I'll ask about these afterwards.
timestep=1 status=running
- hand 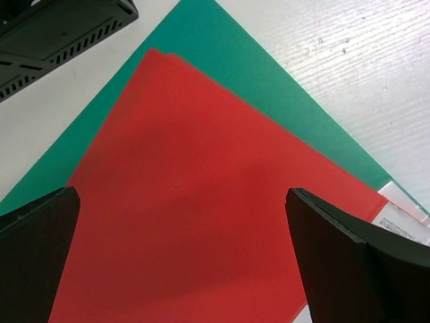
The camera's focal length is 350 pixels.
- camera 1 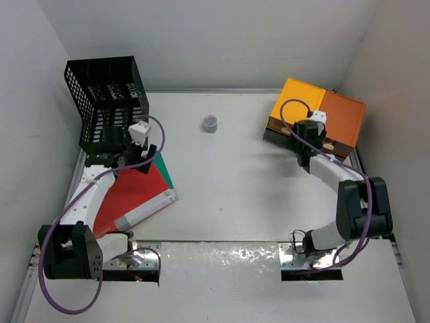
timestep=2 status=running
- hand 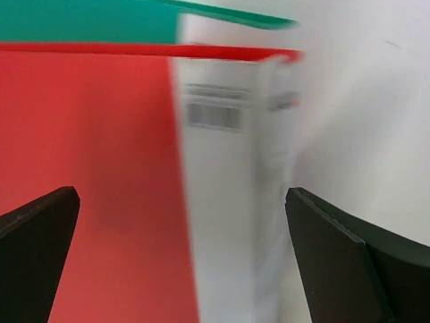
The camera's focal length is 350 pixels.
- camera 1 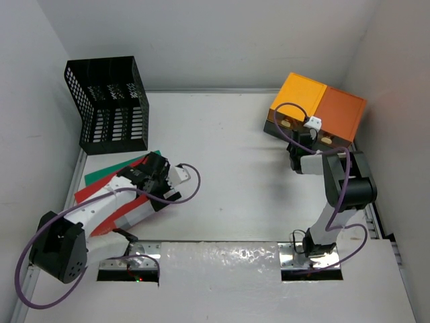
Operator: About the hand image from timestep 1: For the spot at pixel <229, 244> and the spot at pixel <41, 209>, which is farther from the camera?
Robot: The spot at pixel <229, 244>
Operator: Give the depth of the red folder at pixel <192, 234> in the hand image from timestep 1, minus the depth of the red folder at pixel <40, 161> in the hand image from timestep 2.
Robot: 64 mm
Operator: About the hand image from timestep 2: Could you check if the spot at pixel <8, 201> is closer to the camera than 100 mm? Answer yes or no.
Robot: No
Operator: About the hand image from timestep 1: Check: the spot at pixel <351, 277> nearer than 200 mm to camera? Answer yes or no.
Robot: Yes
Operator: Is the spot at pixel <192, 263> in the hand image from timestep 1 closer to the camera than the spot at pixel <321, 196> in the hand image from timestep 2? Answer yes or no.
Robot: No
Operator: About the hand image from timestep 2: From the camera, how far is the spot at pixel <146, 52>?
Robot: 149 mm
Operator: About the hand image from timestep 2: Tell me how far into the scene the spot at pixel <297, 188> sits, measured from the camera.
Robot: 145 mm
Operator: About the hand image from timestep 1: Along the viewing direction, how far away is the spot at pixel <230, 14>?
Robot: 255 mm
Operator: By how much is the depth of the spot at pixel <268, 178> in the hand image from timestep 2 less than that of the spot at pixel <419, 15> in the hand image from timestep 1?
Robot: 89 mm
